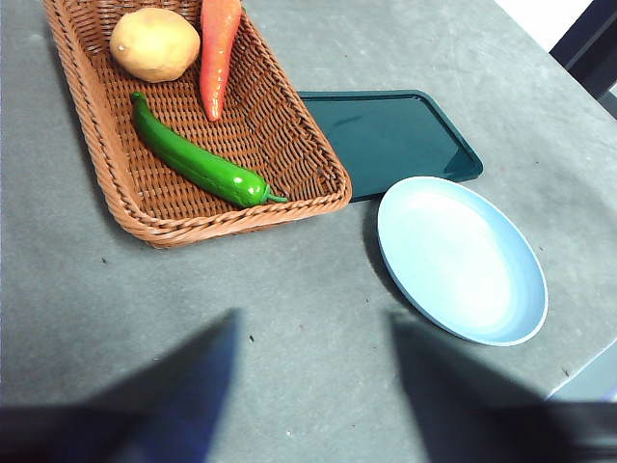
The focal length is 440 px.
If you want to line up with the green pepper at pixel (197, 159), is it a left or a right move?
left
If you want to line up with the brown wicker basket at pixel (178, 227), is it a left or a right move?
left
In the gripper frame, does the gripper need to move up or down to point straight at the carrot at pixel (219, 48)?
up
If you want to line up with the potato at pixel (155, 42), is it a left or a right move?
left
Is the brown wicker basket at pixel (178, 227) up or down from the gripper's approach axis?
down
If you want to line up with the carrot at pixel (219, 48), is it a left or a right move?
left
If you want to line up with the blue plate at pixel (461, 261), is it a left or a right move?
right
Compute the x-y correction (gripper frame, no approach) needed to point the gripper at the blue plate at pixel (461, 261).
right by 6.2 inches, down by 4.9 inches
